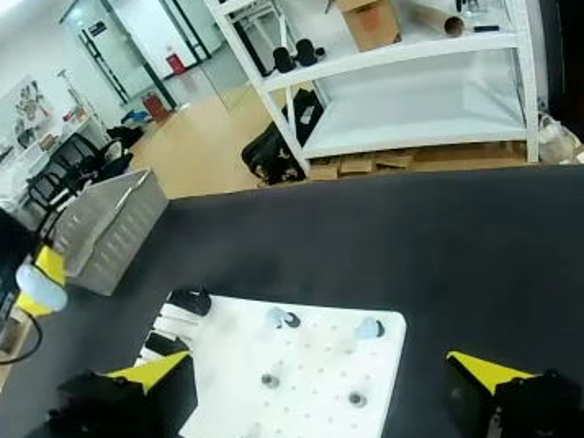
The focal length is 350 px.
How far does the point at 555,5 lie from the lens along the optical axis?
2.691 feet

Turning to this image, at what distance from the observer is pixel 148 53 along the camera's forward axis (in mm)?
3842

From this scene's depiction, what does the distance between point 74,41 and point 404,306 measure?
483.1 cm

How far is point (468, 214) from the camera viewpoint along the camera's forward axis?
30.8 centimetres

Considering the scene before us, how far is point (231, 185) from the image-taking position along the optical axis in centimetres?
212.8

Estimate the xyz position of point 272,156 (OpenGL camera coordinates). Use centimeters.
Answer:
(-10.8, 33.6, -183.2)

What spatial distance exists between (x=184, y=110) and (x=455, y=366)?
14.645 ft

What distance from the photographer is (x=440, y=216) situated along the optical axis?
323 mm

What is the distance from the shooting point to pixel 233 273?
403 mm

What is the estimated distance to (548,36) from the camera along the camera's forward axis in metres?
1.026

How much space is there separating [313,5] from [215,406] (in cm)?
177.1

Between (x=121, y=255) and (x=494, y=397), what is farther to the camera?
(x=121, y=255)

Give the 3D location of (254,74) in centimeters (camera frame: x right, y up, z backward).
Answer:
(-18.1, 65.5, -146.9)

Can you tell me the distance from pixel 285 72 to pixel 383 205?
1253mm

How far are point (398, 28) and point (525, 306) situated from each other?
125.1cm

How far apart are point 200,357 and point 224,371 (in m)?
0.041

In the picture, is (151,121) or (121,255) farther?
(151,121)

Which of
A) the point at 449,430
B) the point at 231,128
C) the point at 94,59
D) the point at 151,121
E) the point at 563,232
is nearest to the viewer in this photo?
the point at 449,430

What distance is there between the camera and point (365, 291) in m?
0.305

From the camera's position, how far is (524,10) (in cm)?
80.4

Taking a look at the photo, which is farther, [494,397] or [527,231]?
[527,231]

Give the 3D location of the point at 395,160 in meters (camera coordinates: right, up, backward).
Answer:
(0.473, 0.274, -1.544)

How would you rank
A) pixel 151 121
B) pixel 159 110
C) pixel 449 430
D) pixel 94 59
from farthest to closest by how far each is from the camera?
pixel 151 121
pixel 159 110
pixel 94 59
pixel 449 430
